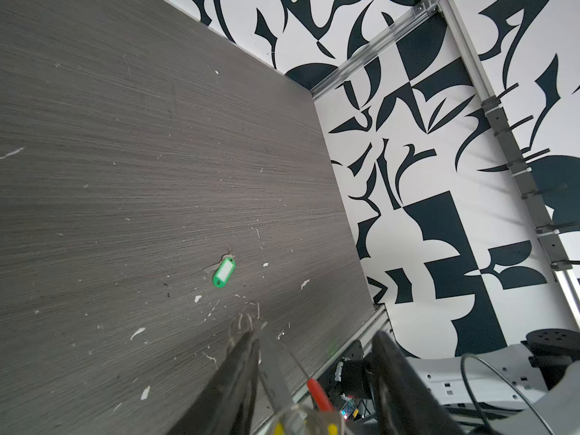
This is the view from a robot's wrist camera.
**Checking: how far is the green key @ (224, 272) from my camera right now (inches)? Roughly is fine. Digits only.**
16

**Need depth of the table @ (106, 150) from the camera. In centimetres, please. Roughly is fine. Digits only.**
33

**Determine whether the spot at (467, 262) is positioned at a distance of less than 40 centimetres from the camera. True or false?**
False.

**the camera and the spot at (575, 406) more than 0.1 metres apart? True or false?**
True.

